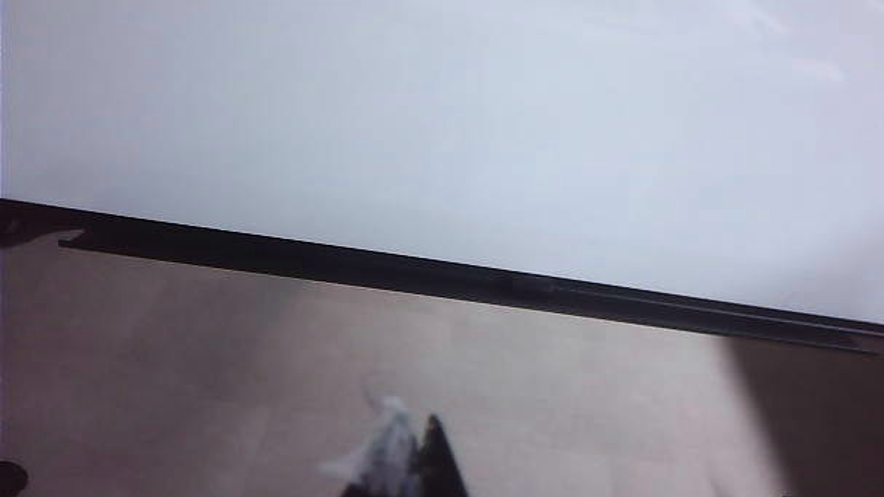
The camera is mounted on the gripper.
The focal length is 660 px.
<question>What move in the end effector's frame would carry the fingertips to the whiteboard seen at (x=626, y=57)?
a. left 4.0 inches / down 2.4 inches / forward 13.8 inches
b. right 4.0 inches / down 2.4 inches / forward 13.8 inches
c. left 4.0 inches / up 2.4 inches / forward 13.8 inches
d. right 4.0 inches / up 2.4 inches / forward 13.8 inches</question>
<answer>b</answer>
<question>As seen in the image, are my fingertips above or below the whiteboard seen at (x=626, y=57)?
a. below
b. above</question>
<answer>a</answer>
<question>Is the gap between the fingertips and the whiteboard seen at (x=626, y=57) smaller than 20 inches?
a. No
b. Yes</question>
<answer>b</answer>
